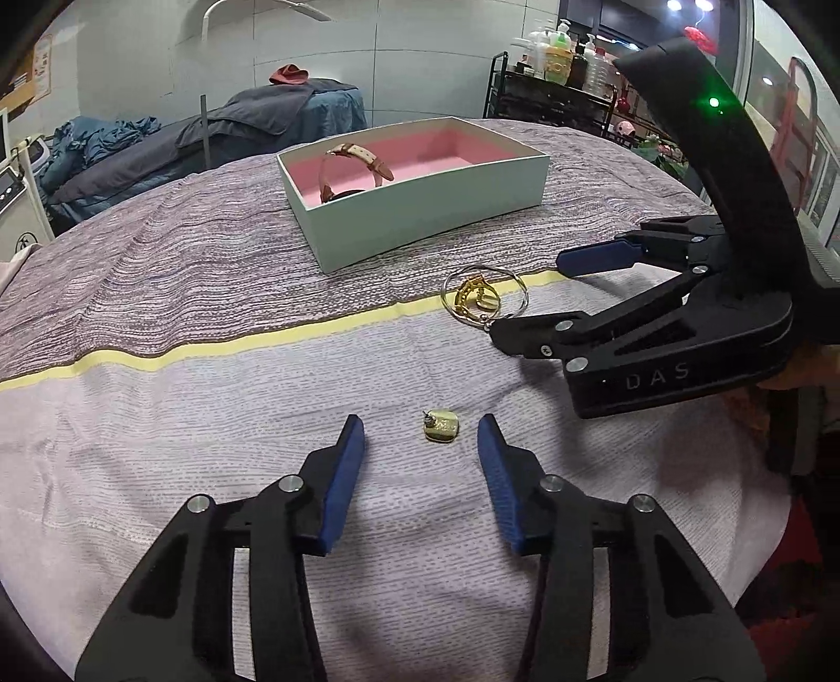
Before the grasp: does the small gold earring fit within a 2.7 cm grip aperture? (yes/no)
yes
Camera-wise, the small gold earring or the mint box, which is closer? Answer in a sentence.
In the comparison between the small gold earring and the mint box, the closer to the camera is the small gold earring.
